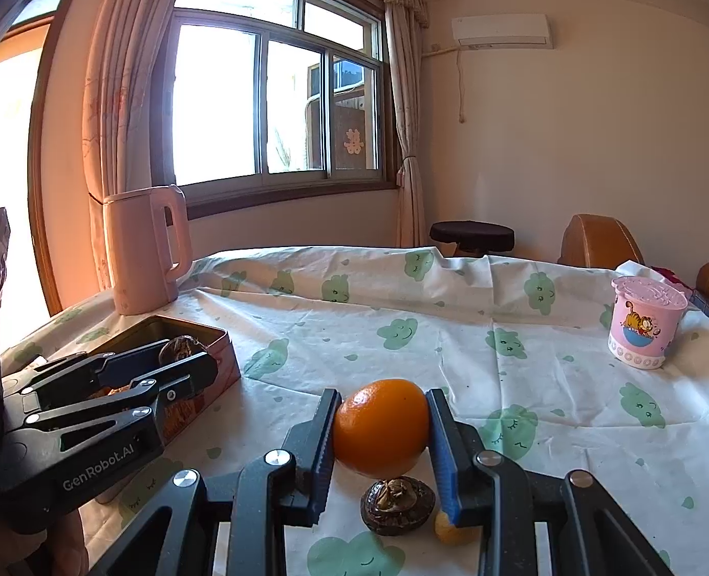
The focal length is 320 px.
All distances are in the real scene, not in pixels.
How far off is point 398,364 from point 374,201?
6.602 feet

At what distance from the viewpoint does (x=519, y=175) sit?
2038mm

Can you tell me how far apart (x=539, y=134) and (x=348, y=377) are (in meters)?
2.411

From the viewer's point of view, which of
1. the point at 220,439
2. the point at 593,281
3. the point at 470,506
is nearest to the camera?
the point at 470,506

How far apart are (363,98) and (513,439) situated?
8.041ft

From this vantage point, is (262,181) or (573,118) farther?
(573,118)

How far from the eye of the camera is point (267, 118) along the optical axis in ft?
4.678

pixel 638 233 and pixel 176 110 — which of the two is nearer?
pixel 176 110

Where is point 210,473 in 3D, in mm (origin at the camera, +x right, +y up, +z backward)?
(-103, -124, -173)

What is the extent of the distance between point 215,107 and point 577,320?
5.267 ft

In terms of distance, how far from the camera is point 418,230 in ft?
7.795

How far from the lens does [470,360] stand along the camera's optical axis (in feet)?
0.927

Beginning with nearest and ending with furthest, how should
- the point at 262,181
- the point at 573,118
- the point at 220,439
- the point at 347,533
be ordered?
the point at 347,533, the point at 220,439, the point at 262,181, the point at 573,118

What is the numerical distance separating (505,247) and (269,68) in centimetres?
180.5

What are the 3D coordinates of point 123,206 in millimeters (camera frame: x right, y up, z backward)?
(-386, 144, -407)

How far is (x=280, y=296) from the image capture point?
44.7 centimetres

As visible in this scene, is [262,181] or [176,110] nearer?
[176,110]

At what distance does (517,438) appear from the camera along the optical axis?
7.22 inches

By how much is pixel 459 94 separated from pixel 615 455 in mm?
2663

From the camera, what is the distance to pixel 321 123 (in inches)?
69.99

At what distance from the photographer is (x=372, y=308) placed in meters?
0.407

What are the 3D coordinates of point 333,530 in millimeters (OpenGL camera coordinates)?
(-15, -133, -136)

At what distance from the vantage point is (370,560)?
0.116 m
